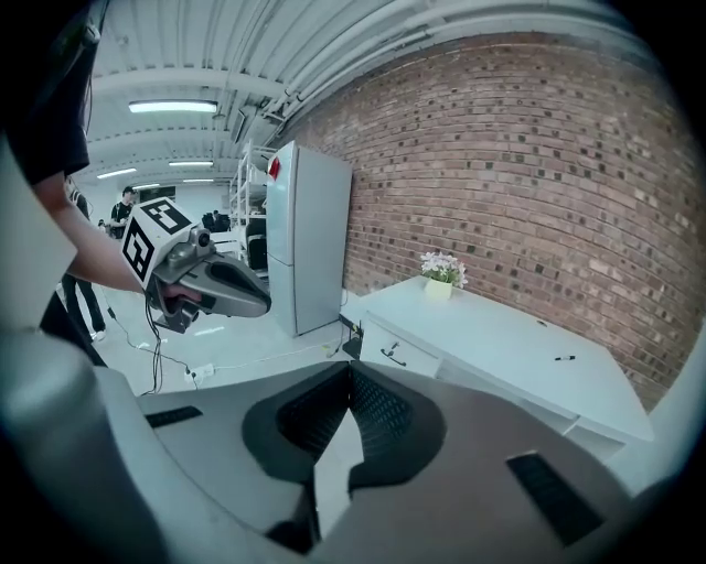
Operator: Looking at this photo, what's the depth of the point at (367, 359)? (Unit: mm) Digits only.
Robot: 721
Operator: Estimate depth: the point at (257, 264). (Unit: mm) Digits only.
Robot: 2083
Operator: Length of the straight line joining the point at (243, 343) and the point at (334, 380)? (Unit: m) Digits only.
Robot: 1.560
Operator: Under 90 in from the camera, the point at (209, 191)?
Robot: No
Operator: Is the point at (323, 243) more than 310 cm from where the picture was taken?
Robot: No
